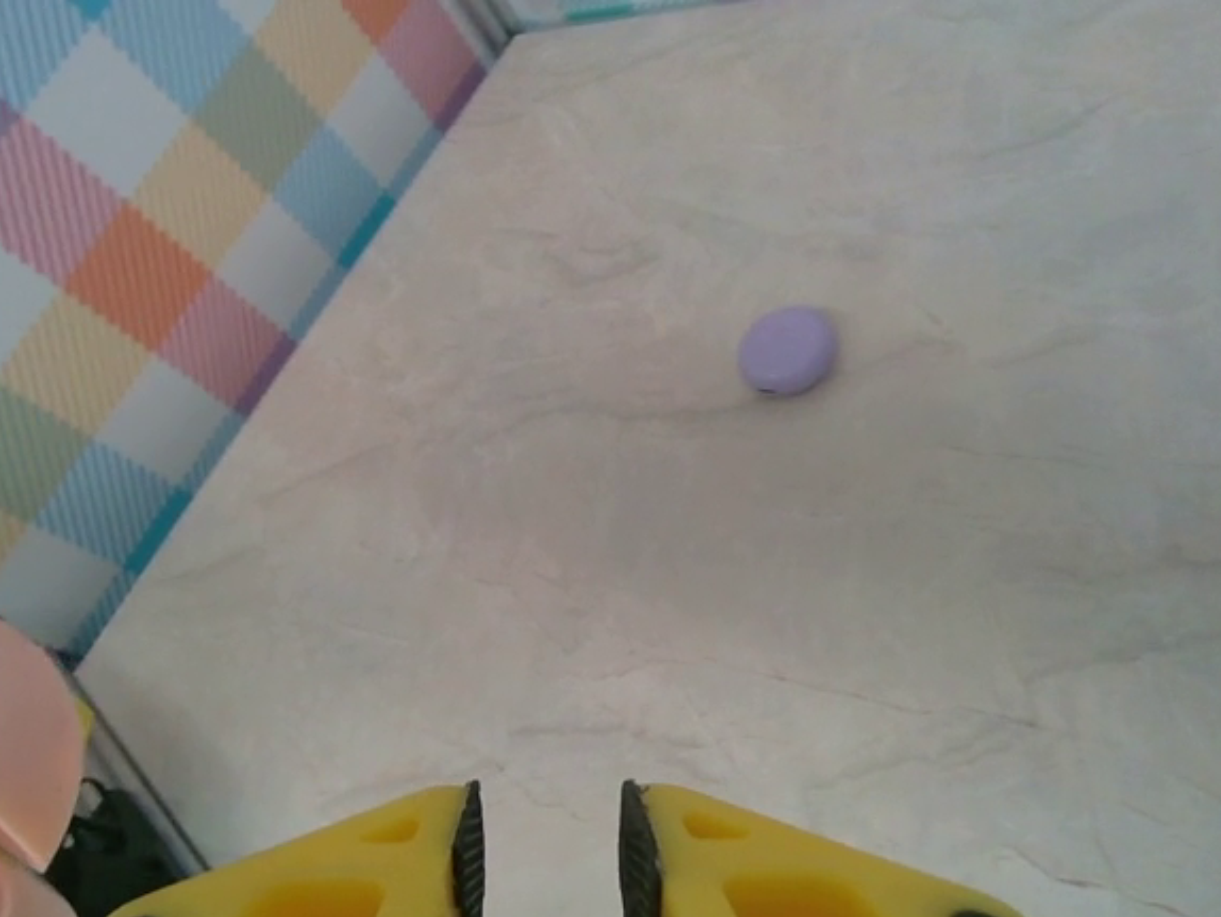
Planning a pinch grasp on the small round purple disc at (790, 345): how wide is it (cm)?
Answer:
approx. 4.9 cm
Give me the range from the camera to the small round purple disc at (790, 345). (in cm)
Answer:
approx. 42.4 cm
